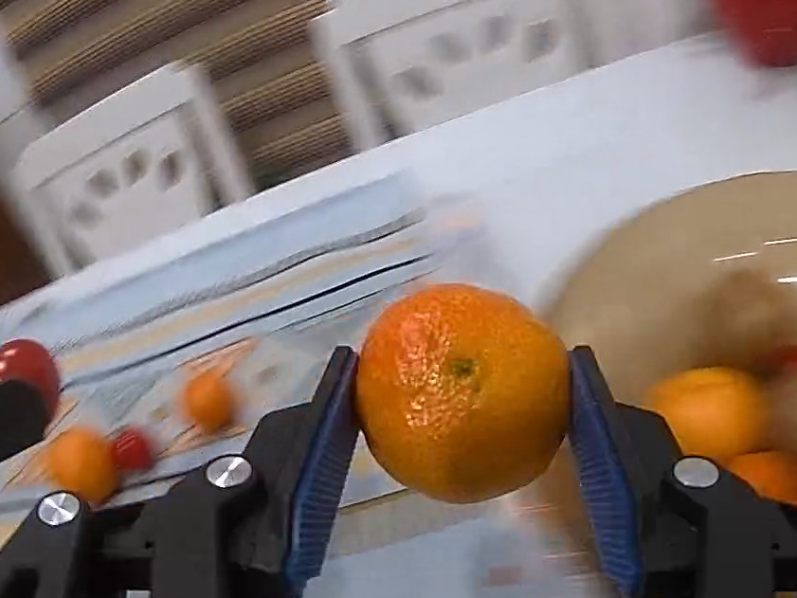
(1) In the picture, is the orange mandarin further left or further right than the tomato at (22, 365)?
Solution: right
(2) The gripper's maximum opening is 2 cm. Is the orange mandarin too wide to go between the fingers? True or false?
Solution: true
